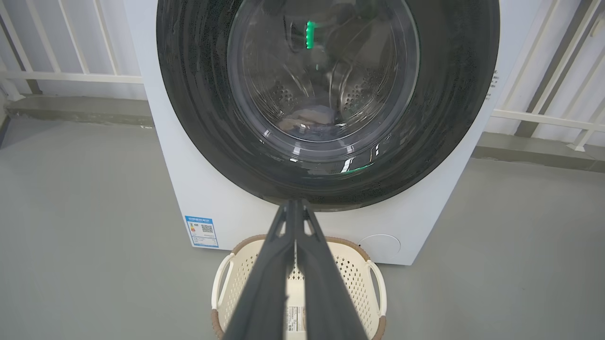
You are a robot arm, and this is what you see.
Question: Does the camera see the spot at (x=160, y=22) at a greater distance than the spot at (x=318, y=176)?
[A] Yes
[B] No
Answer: [B] No

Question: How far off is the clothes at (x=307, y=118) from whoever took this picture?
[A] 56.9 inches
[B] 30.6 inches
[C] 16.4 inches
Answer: [C] 16.4 inches

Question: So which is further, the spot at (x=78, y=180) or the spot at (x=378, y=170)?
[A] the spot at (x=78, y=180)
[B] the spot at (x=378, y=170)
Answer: [A] the spot at (x=78, y=180)

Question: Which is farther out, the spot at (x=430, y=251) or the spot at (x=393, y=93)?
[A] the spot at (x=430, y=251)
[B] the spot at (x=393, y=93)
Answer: [A] the spot at (x=430, y=251)

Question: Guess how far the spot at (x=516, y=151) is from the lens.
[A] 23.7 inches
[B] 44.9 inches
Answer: [B] 44.9 inches

